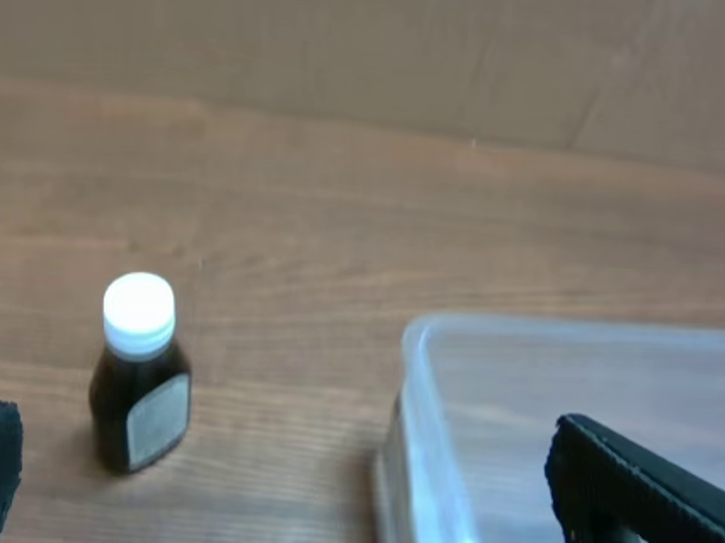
- How much do the fingers need to go left or right to get in line with the container near [710, 395], in millimetres?
= right: 241
- Along the approach direction, how far is the container near [710, 395] past the fingertips, in millimetres? Digits only.
= 167
- Which way should the end effector shift to line up with the bottle near [138, 395], left or right?
= left
- how far ahead of the gripper tips is the bottle near [138, 395] along its axis
(in millimetres) Digits only.
= 120
